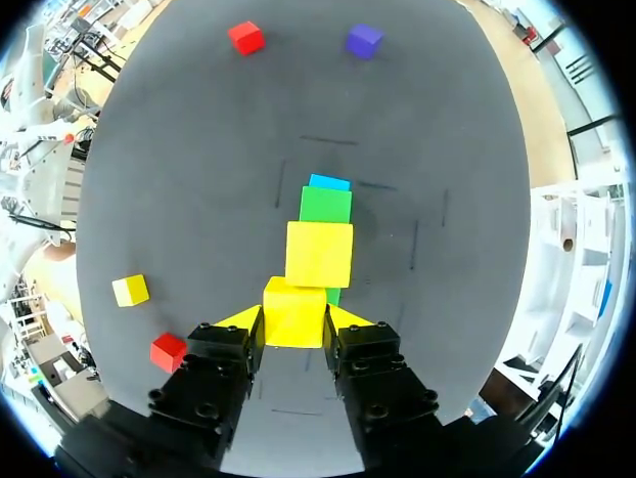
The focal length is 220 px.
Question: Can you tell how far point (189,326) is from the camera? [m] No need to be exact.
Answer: 0.19m

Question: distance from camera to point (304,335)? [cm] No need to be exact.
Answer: 10cm

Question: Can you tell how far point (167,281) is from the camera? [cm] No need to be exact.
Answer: 18cm

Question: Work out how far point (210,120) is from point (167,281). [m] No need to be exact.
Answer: 0.18m

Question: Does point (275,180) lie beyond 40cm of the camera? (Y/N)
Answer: N

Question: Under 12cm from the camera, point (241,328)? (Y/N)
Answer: Y

